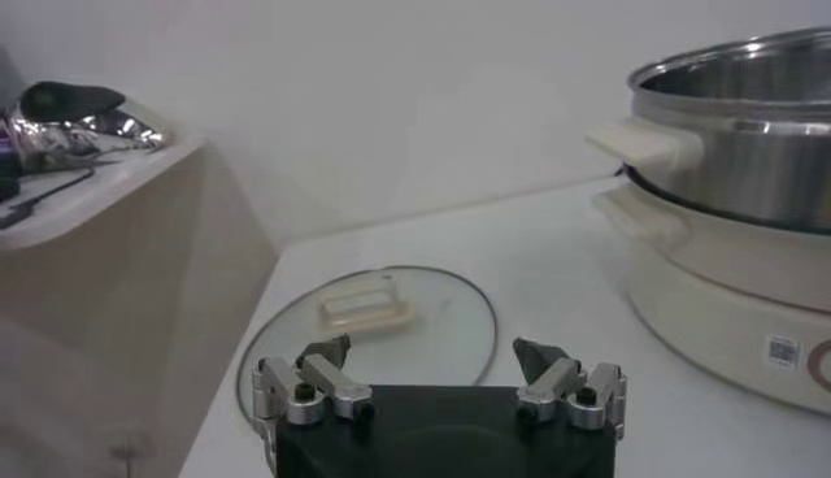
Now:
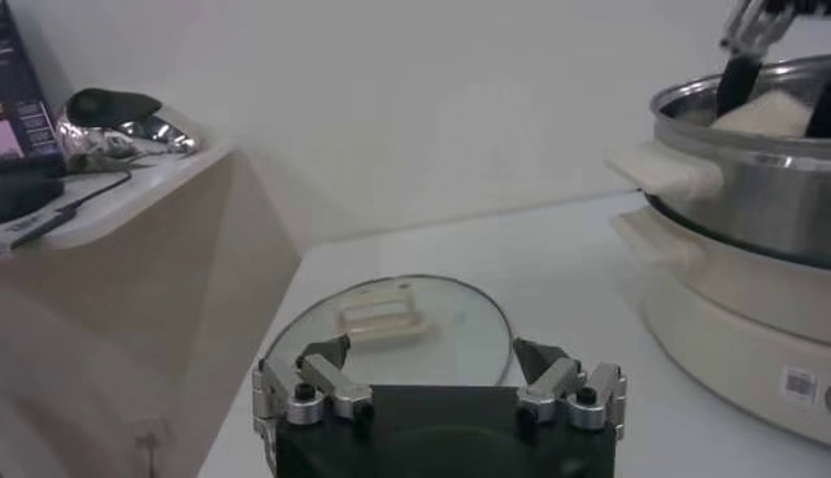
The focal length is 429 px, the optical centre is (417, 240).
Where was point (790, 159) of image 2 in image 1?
[768, 124]
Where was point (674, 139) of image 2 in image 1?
[653, 112]
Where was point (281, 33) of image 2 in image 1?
[249, 21]
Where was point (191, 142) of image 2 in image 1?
[159, 136]
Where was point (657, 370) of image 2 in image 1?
[643, 348]
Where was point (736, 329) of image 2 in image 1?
[720, 300]
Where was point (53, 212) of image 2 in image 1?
[8, 210]
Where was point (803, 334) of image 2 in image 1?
[784, 300]
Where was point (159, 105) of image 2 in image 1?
[121, 99]
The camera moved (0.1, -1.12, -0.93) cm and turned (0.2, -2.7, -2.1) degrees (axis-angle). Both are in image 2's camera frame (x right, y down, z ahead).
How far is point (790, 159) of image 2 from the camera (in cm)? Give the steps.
Same point in image 1: (768, 124)
Lens distortion: small
With the camera's turn undone = (768, 124) rotated by (-0.2, 2.7, 2.1) degrees = (807, 135)
Disparity in y = 135 − 159 = -24 px
Pixels from centre = 135 − 240 = -105 px
Depth = (focal length × move down − pixels from centre × move ahead) ÷ disparity = (429 × (-1.12) − (-105) × (-0.93)) ÷ (-24) = (-480.48 − 97.65) ÷ (-24) = -578.13 ÷ (-24) = 24.1 cm
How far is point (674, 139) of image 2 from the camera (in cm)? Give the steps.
Same point in image 1: (653, 112)
Lens distortion: small
With the camera's turn undone = (653, 112) rotated by (-0.2, 2.7, 2.1) degrees = (684, 119)
Disparity in y = 119 − 139 = -20 px
Pixels from centre = 119 − 240 = -121 px
Depth = (focal length × move down − pixels from centre × move ahead) ÷ disparity = (429 × (-1.12) − (-121) × (-0.93)) ÷ (-20) = (-480.48 − 112.53) ÷ (-20) = -593.01 ÷ (-20) = 29.7 cm
